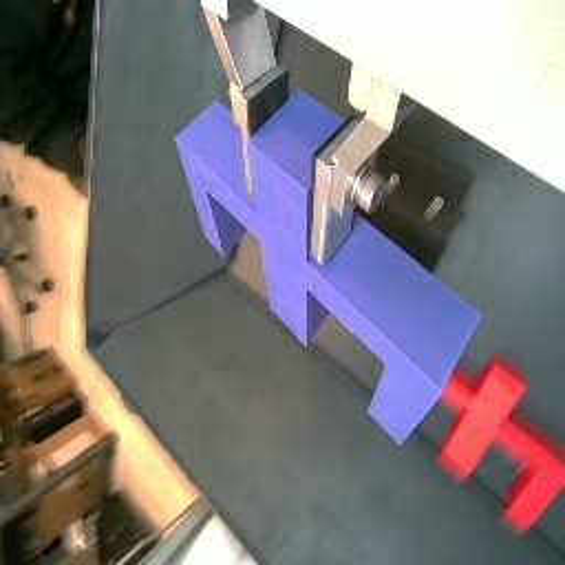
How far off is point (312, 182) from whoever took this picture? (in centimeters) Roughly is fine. 12 centimeters, roughly.
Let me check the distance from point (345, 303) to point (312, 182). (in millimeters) About 41 millimeters, straight-line.
